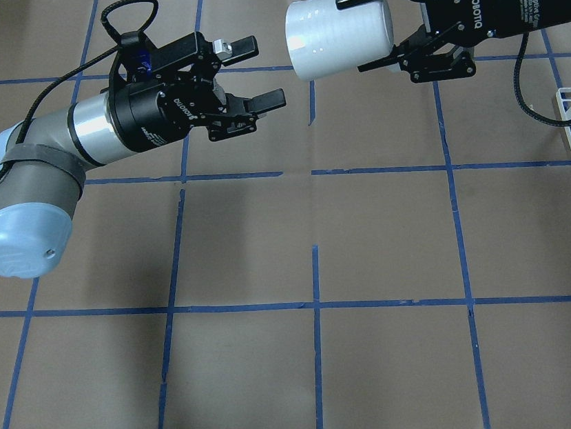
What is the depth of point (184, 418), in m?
0.723
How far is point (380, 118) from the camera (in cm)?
92.6
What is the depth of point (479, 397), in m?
0.716
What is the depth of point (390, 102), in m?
0.938
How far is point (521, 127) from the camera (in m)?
0.900
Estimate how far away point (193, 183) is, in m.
0.892
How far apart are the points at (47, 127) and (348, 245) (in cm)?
49.8
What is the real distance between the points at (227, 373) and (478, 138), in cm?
60.2
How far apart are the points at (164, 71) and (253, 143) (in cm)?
45.4
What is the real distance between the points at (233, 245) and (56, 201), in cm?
39.2
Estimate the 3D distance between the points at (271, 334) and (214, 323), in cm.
9.4
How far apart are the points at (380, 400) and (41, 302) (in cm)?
57.7
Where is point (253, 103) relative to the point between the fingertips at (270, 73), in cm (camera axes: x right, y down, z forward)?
-2.2, 2.4, 4.7
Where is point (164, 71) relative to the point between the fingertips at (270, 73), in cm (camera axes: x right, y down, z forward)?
-9.8, 0.9, -5.0
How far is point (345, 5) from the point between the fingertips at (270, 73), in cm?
13.2
